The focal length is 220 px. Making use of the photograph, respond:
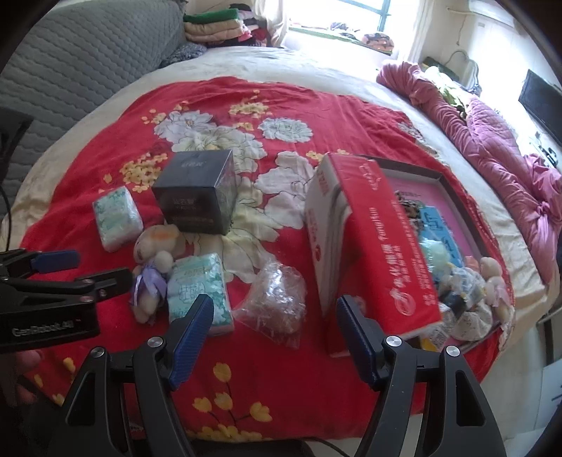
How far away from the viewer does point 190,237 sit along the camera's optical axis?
23.6 cm

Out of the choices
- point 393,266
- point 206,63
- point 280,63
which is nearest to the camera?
point 393,266

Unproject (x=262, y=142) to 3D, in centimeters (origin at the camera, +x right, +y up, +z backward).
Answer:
(-2.4, 17.0, -34.8)

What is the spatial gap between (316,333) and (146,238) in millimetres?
188

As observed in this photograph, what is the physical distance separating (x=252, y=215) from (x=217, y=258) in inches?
2.87

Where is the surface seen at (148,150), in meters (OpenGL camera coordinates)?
(-0.231, 0.162, -0.318)

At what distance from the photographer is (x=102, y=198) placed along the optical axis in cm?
21.2

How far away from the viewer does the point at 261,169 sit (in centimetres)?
30.1

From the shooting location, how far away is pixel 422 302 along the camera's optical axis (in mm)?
125

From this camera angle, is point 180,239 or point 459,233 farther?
point 459,233

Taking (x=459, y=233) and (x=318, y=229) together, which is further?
(x=459, y=233)

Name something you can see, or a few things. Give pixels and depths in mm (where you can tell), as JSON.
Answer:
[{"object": "clear plastic bag", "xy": [274, 302]}, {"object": "grey headboard", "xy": [87, 52]}, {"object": "dark-framed pink tray", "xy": [446, 186], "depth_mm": 321}, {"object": "crumpled pink quilt", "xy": [492, 140]}]

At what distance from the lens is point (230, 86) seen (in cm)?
47.9

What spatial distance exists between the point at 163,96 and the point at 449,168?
78.8 centimetres

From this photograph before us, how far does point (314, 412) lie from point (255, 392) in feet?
0.184

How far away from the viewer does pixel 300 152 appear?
1.103ft

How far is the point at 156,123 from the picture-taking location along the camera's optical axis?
37.6cm

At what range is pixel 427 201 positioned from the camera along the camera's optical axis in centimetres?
31.2
